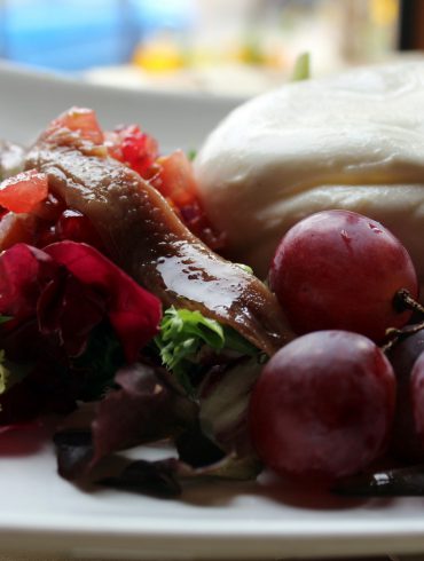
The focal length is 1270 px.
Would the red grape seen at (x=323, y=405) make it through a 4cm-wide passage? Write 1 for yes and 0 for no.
1
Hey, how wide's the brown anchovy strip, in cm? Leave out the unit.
1.2
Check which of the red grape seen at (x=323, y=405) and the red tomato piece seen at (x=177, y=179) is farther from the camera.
red tomato piece
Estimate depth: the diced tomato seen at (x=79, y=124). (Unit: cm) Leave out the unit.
23.4
